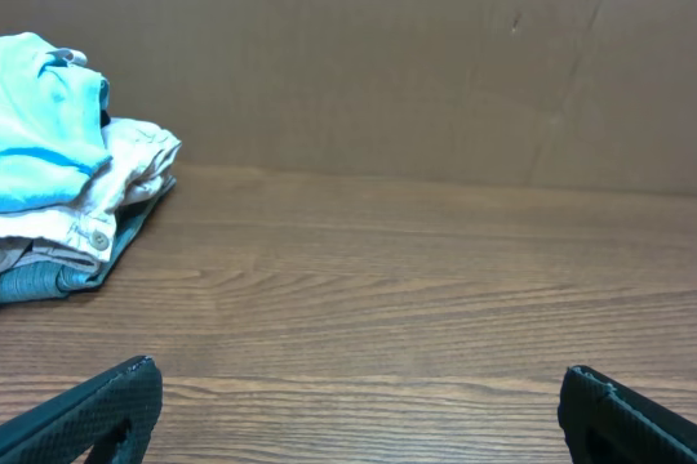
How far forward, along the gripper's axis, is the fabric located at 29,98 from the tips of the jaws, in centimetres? Around 26.5 cm
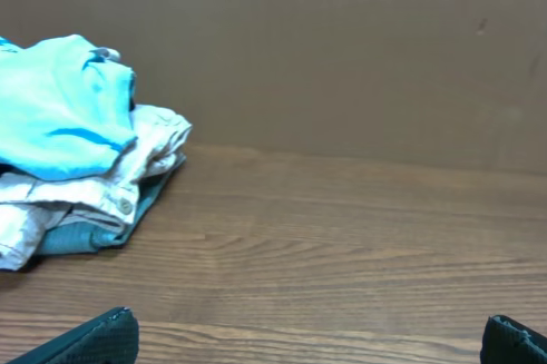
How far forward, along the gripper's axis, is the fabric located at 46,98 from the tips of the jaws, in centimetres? Around 26.1 cm
